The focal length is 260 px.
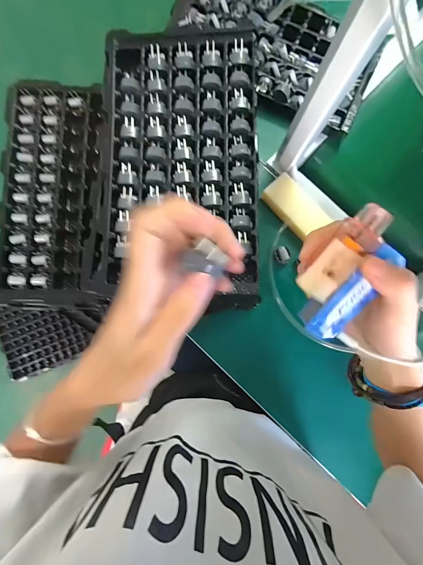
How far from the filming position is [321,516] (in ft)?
0.880

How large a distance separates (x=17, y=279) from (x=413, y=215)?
75.2cm

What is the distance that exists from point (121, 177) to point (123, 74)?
14.1 cm

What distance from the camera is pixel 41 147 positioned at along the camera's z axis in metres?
0.415

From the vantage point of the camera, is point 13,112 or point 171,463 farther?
point 13,112

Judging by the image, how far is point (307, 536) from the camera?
8.36 inches

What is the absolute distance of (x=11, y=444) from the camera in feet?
0.869

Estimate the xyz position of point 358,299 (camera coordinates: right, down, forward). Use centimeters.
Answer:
(10.1, 1.2, 18.2)

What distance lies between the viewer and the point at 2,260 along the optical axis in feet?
1.296

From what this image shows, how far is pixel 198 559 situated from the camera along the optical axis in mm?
180

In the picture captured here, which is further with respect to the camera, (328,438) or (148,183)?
(328,438)

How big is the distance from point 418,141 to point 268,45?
338 millimetres

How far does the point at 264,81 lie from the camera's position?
0.442 metres

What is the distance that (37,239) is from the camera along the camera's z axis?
40.6 centimetres

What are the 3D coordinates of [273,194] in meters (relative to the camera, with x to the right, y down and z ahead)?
(0.099, -0.140, 0.423)

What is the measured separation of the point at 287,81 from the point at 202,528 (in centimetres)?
58.8

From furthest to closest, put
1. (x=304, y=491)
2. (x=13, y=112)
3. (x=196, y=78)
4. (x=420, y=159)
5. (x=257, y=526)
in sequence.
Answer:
(x=420, y=159) → (x=13, y=112) → (x=196, y=78) → (x=304, y=491) → (x=257, y=526)

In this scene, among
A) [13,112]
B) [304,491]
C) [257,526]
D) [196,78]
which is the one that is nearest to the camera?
[257,526]

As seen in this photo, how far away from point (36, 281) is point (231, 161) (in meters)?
0.335

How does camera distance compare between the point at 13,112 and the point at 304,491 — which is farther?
the point at 13,112

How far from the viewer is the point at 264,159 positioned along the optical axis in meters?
0.456

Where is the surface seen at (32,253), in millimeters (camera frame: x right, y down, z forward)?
(-268, -43, 396)

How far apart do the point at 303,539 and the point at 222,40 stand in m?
0.539
